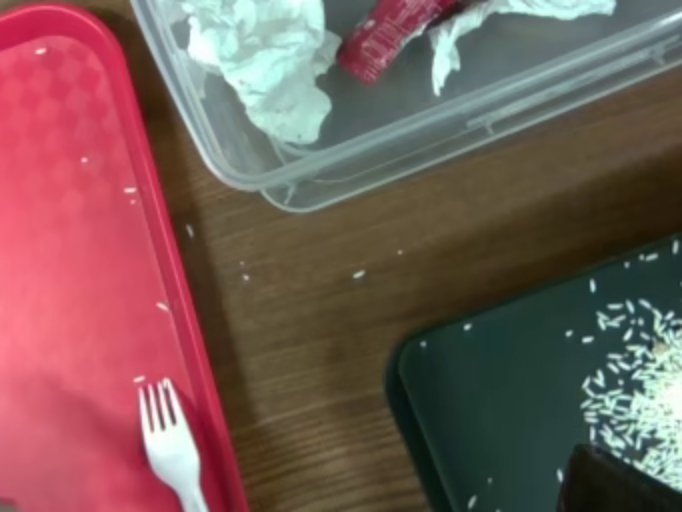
How far ahead of your fingertips is the tissue @ (261, 41), counting only the way the gripper faces? (in metres)
Answer: About 0.234 m, forward only.
How far ahead of your fingertips is the fork, counting only the way the gripper faces? (in metres)
Answer: About 0.186 m, forward only.
Give the lateral move that would center the gripper on the tissue @ (261, 41). (in metres)
Answer: 0.004 m to the right to line up with the tissue @ (261, 41).
To center the gripper on the fork, go left or right?
Answer: Going by the photo, left.
Vertical offset of the tissue @ (261, 41) w.r.t. gripper axis, tool frame. (in metres)
Answer: 0.029 m up relative to the gripper axis.
